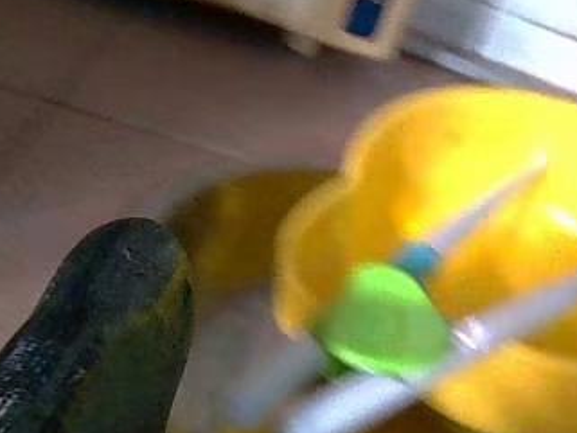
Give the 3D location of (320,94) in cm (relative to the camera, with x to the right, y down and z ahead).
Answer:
(1.7, -6.1, 36.8)

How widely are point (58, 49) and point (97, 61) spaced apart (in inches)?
0.61

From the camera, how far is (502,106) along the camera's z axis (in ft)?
0.74

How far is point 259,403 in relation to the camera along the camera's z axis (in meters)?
0.12

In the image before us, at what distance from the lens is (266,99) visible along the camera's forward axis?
1.116ft

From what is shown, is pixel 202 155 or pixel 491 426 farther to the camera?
pixel 202 155

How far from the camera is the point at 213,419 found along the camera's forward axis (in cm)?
12.4

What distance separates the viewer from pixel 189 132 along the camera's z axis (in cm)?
29.1

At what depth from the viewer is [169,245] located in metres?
0.10

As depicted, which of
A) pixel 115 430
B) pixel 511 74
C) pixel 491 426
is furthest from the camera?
pixel 511 74

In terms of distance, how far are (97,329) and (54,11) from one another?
0.964 ft

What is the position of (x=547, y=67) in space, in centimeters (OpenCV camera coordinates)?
(19.5, -11.3, 53.6)

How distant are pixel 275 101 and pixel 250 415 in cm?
23.7

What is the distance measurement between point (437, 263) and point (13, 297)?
0.11 meters

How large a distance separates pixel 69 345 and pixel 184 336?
27 millimetres

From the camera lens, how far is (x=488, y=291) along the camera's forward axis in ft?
0.71

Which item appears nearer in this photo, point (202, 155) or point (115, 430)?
point (115, 430)

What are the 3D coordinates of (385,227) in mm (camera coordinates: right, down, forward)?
(29, 3, 212)

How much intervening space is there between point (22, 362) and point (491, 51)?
20.08 inches

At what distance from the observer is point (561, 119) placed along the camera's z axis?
0.23 metres

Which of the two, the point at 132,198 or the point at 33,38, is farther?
the point at 33,38

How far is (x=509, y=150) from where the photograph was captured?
0.747ft

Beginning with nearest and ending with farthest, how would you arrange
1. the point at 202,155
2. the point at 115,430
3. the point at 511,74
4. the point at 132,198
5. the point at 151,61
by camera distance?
the point at 115,430, the point at 132,198, the point at 202,155, the point at 151,61, the point at 511,74
